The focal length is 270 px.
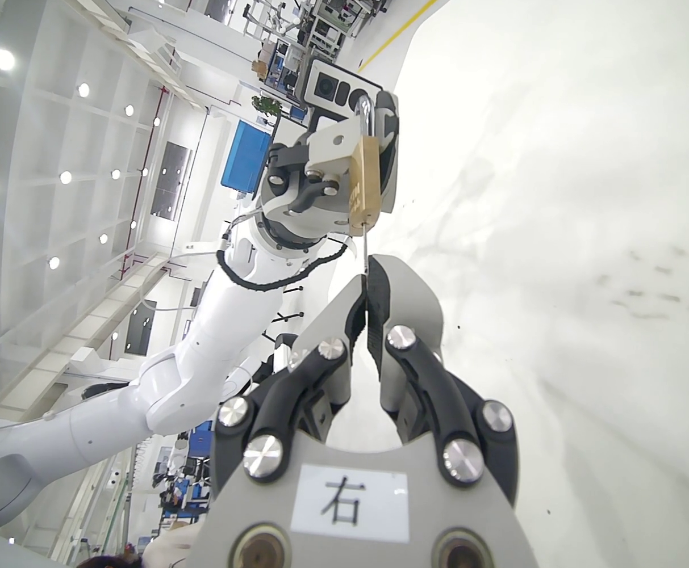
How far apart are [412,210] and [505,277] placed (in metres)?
0.188

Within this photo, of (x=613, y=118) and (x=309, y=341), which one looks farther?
(x=613, y=118)

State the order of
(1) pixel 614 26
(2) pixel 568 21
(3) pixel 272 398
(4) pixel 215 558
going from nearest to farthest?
(4) pixel 215 558, (3) pixel 272 398, (1) pixel 614 26, (2) pixel 568 21

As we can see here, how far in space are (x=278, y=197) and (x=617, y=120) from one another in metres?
0.239

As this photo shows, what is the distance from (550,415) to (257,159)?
1960 mm

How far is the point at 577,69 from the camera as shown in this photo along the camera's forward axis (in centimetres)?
19.4

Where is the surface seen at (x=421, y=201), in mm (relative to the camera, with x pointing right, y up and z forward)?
(109, 113, 364)

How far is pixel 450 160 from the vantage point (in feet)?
1.056

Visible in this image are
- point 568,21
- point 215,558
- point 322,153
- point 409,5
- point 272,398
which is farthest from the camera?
point 409,5

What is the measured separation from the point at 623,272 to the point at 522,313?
0.231 feet

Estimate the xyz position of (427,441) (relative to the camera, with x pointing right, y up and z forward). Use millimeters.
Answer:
(20, -37, 63)

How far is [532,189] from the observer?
0.709ft

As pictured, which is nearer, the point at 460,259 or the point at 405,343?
the point at 405,343

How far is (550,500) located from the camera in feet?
0.542

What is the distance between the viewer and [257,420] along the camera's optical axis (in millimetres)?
71

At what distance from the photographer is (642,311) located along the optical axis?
0.139 m

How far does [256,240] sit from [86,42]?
5.050 metres

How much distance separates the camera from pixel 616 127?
0.164 meters

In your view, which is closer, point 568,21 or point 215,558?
point 215,558

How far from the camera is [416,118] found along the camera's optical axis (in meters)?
0.419

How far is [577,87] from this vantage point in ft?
0.632

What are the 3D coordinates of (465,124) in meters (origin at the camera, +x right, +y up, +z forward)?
(0.147, 0.192, 0.310)

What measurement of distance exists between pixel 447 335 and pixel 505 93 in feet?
0.850
